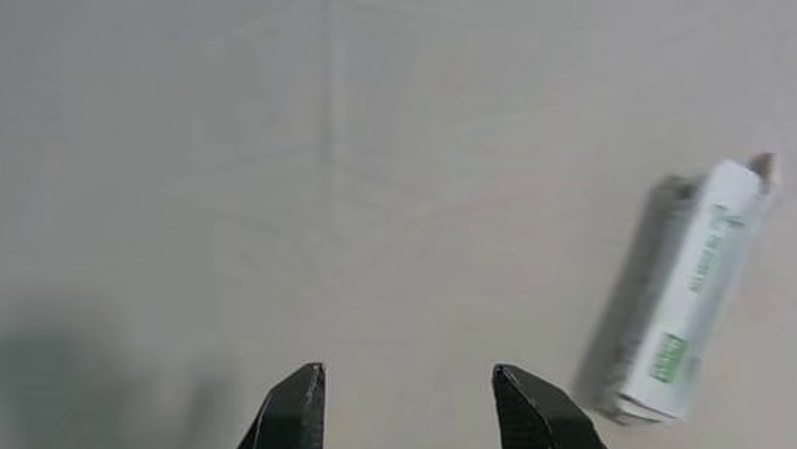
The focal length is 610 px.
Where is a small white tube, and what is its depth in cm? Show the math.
Location: (680, 294)
Edges: (634, 420), (737, 161)
Apparent span = √((737 − 634)² + (420 − 161)²) = 279 px
Physical span ≈ 14.8 cm
Depth = focal length × physical span / apparent span = 610 × 14.8 / 279 = 32.4 cm
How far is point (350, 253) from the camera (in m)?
0.352
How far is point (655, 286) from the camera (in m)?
0.317
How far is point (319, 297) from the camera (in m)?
0.345
